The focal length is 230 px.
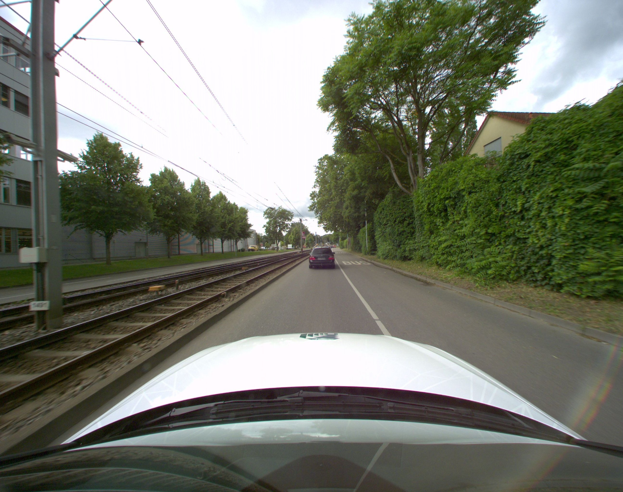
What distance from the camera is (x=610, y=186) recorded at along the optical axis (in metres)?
4.47

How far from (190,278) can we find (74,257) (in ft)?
80.4

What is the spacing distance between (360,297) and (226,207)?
4887cm

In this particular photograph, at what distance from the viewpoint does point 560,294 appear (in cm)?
533

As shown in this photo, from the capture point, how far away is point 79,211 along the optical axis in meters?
20.3

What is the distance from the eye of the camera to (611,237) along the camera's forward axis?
15.3ft

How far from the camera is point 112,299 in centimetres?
709

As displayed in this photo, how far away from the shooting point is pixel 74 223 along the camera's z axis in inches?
843

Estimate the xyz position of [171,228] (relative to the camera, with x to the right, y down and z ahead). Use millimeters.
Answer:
(-19056, -2075, 30726)

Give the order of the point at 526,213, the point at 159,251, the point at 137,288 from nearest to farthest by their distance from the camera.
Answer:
1. the point at 526,213
2. the point at 137,288
3. the point at 159,251

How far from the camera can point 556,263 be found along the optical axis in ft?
17.4

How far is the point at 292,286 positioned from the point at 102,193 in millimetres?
23257

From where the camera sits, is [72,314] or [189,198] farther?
[189,198]

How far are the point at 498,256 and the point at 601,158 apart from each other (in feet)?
10.7

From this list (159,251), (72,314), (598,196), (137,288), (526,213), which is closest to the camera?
(598,196)

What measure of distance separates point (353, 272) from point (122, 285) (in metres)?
11.0

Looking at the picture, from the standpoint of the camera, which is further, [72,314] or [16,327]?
[72,314]

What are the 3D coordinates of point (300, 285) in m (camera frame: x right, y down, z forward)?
(-0.57, 1.54, 8.90)

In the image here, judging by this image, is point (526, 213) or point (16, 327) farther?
point (526, 213)

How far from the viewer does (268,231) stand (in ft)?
242

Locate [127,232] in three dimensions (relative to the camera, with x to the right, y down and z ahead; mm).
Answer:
(-20587, -1290, 25440)

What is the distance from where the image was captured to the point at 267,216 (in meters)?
74.8

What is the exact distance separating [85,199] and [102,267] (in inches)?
245
